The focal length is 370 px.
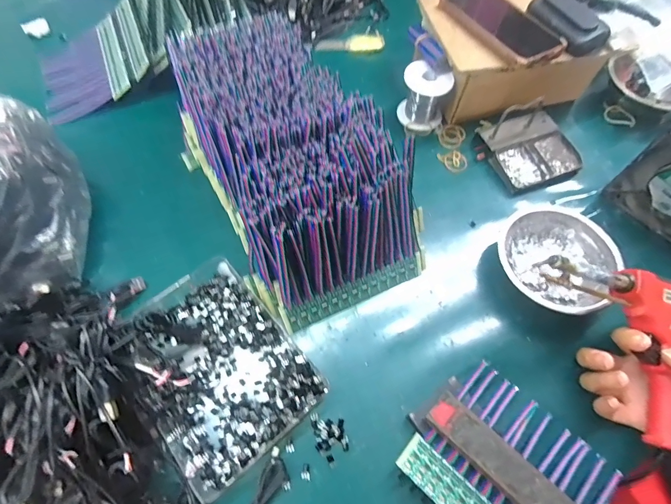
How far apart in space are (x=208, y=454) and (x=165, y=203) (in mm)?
304

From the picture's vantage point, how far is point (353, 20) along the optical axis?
2.075ft

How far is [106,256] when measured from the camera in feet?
1.454

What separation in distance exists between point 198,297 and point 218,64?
10.31 inches

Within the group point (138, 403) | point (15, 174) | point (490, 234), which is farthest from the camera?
point (490, 234)

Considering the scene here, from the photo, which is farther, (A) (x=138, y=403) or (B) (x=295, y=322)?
(B) (x=295, y=322)

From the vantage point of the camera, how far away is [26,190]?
0.354m

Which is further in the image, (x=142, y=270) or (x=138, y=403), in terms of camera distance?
(x=142, y=270)

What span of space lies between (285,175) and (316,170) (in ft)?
0.098

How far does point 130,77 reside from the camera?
0.512 m

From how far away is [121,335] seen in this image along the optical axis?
12.27 inches

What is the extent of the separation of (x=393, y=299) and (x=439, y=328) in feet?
0.189

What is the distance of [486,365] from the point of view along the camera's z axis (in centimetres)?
36.4

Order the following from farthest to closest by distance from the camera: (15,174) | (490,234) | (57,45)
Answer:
(57,45) → (490,234) → (15,174)

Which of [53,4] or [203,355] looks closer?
[203,355]

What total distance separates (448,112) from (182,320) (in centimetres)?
45.1

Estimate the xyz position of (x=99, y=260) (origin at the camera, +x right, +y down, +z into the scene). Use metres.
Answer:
(-0.280, 0.011, 0.439)

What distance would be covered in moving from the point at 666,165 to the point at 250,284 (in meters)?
0.485

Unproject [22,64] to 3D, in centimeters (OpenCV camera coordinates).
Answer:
(-47.2, -28.3, 55.8)

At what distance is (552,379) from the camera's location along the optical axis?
0.378 meters

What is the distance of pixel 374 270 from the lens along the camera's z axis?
39.5 cm

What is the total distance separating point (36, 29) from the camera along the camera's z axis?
59.2 cm

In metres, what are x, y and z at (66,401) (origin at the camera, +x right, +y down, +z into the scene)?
(-0.204, 0.113, 0.280)
